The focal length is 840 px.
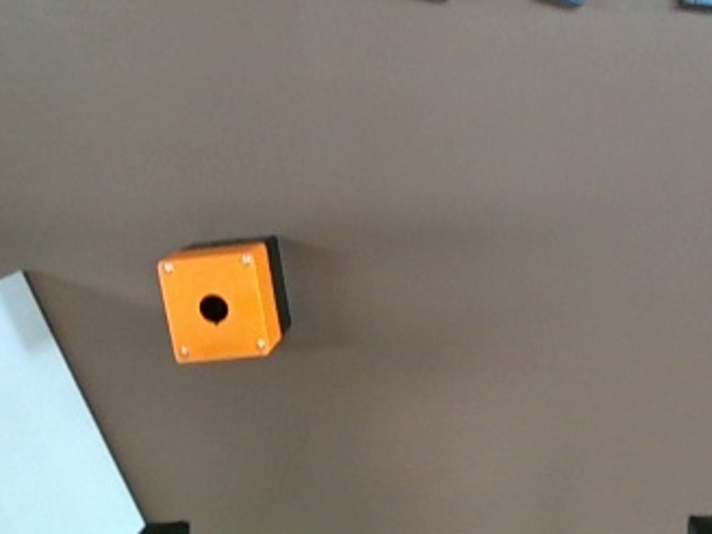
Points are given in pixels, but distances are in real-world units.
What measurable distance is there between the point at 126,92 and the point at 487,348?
0.343 metres

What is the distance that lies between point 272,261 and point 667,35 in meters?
0.343

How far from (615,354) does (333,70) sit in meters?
0.312

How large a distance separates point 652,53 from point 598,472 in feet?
1.115

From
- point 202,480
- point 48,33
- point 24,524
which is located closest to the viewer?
point 24,524

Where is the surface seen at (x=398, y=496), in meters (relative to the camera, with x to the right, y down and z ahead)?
(0.037, 0.192, 0.717)

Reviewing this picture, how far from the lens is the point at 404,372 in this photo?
0.688 metres

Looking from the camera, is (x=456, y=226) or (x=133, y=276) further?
(x=133, y=276)

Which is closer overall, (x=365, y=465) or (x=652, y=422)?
(x=652, y=422)

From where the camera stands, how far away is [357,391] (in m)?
0.700

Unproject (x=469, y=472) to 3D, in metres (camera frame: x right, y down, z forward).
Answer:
(0.096, 0.170, 0.699)

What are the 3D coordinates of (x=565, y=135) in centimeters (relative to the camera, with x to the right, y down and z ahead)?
(15.8, -9.9, 61.6)

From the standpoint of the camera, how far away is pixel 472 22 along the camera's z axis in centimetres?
61.0

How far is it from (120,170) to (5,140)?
9.3cm

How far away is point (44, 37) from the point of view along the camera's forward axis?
2.216 ft

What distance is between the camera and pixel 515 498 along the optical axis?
2.288 feet

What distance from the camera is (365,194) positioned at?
2.158 ft

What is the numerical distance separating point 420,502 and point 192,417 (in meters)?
0.202

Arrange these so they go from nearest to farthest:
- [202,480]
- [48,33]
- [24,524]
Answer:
[24,524]
[48,33]
[202,480]

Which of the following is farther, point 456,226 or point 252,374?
point 252,374

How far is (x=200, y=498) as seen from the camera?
752mm

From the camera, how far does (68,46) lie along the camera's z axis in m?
0.673

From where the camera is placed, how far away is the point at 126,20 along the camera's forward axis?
0.660 metres
